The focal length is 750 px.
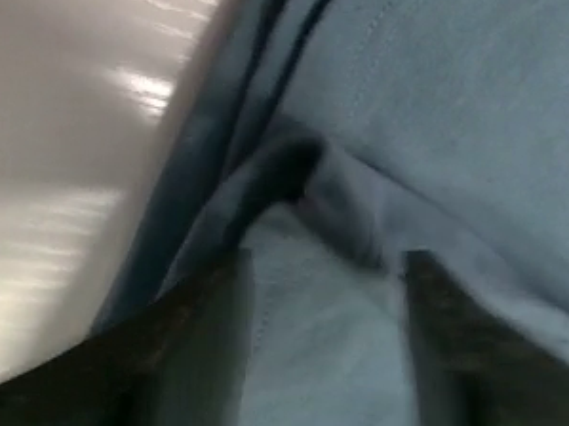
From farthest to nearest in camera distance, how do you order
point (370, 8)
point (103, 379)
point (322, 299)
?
point (322, 299) → point (370, 8) → point (103, 379)

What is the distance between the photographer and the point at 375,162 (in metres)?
0.177

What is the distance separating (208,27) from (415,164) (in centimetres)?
6.6

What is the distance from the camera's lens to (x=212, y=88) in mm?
148

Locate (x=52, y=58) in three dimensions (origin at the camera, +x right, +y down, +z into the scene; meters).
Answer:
(-0.041, -0.028, 0.135)

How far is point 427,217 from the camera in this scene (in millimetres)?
195

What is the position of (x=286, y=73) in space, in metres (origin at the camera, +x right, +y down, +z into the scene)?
(0.001, -0.028, 0.151)

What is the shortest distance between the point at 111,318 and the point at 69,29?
7.0cm

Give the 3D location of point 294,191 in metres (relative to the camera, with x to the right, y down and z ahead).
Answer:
(0.002, -0.005, 0.166)

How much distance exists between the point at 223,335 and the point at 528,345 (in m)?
0.054

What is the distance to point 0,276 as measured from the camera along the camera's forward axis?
158mm

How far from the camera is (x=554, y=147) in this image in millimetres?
201

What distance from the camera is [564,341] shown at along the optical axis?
0.844 feet

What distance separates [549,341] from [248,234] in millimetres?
137

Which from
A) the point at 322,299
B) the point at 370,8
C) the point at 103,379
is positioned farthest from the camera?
the point at 322,299

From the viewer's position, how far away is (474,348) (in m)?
0.089

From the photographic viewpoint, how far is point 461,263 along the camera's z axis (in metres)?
0.210

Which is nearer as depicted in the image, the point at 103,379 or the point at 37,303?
the point at 103,379

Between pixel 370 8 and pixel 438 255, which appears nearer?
pixel 370 8

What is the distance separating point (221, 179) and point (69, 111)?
0.113ft

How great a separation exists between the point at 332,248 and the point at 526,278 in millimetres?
92

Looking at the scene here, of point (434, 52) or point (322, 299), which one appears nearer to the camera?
point (434, 52)

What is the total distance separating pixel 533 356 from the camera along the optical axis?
8.8cm
